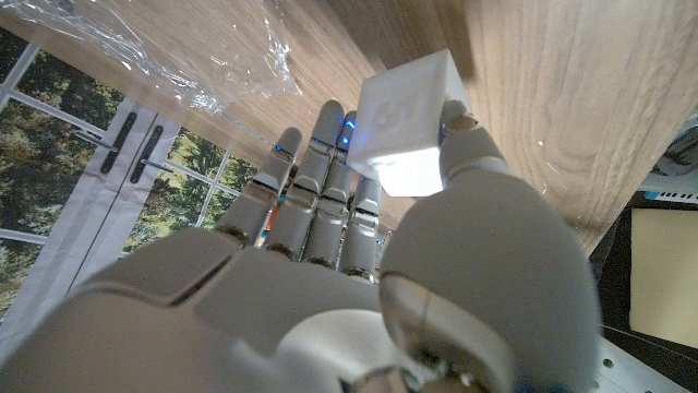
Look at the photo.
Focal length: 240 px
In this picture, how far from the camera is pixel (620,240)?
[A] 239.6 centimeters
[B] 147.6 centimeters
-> [B] 147.6 centimeters
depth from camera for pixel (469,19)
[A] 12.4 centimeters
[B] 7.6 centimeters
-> [A] 12.4 centimeters
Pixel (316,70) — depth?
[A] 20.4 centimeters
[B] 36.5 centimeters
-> [A] 20.4 centimeters
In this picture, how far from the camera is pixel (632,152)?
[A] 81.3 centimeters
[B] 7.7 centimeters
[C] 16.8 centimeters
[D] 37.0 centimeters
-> [C] 16.8 centimeters
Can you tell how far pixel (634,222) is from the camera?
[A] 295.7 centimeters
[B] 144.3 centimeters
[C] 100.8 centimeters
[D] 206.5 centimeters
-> [B] 144.3 centimeters
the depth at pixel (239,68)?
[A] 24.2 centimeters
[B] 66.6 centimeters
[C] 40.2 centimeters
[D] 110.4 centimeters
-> [A] 24.2 centimeters
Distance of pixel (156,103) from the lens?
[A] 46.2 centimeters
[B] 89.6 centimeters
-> [A] 46.2 centimeters
